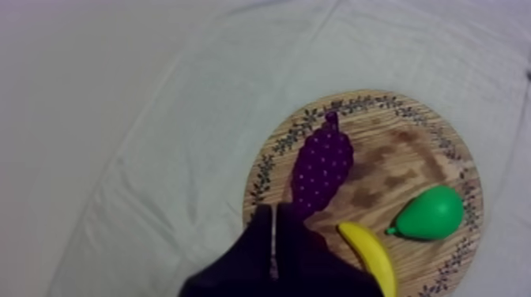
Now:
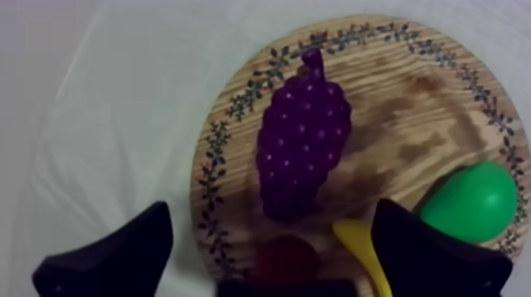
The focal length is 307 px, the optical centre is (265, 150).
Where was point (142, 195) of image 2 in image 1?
[204, 202]
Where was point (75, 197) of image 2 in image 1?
[145, 200]
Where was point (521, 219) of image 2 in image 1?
[473, 229]
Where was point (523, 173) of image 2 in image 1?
[474, 197]
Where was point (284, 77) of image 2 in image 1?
[313, 129]
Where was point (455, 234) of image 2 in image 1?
[419, 232]
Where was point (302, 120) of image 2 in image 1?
[323, 156]
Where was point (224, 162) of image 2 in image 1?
[269, 181]
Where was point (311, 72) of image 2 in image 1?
[330, 126]
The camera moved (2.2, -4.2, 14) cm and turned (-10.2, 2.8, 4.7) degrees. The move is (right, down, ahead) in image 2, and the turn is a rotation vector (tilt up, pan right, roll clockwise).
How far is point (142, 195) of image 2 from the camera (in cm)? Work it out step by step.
Match in image 1: (204, 202)
Lens distortion: too large to triangulate
Estimated depth ≈ 30.2 cm
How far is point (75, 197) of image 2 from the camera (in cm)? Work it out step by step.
Match in image 1: (145, 200)
Lens distortion: too large to triangulate
Estimated depth ≈ 32.4 cm
